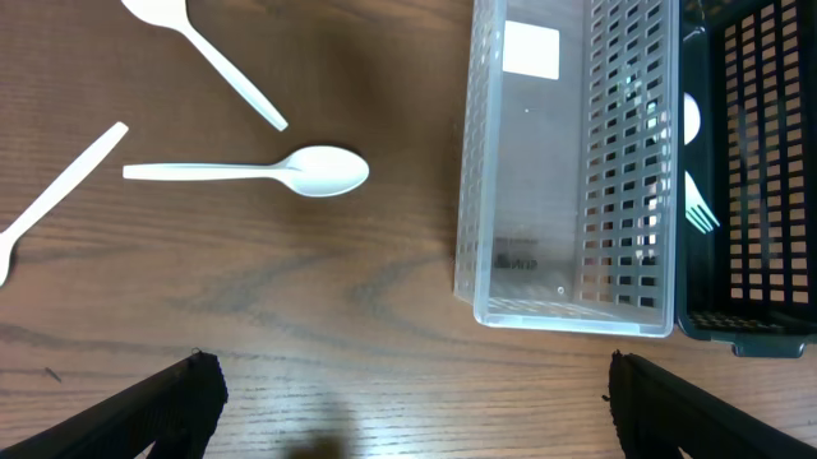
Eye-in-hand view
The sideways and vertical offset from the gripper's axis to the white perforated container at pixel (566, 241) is 13 centimeters to the right and 9 centimeters down.
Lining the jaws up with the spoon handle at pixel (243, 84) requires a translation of 12 centimeters to the left and 4 centimeters up.
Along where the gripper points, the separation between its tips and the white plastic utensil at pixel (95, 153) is 20 centimeters.
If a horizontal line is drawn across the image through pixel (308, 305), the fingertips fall below it.
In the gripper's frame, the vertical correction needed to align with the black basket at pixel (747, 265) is 10 centimeters down.
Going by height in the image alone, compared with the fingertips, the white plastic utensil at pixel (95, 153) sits higher.
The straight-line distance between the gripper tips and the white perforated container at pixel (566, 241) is 28 centimeters.
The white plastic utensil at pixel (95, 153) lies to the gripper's left.
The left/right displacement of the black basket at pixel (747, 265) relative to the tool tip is 27 centimeters to the right.
